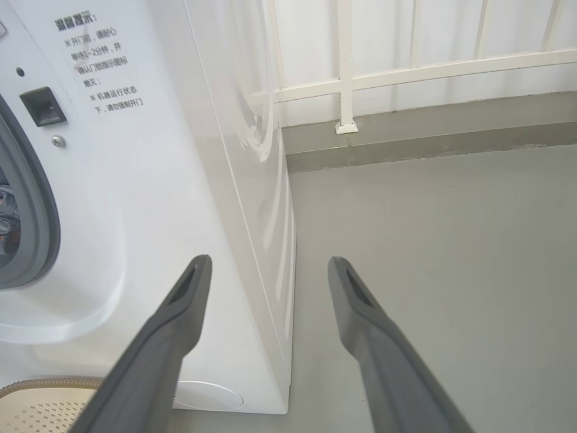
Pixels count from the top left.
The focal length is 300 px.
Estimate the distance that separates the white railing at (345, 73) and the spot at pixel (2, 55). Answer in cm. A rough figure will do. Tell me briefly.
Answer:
Between the white railing at (345, 73) and the spot at pixel (2, 55), the distance is 84 centimeters.
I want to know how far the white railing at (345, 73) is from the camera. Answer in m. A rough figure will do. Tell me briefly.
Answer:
The white railing at (345, 73) lies at roughly 0.85 meters from the camera.
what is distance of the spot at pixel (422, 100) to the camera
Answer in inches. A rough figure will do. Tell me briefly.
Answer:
The z-distance from the camera to the spot at pixel (422, 100) is 41 inches.
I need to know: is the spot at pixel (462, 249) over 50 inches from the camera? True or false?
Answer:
False
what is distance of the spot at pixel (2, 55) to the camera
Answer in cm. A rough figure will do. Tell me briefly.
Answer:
Looking through the camera, the spot at pixel (2, 55) is about 15 centimeters away.
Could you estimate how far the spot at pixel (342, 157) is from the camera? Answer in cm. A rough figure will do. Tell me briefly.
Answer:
The distance between the lens and the spot at pixel (342, 157) is 96 centimeters.
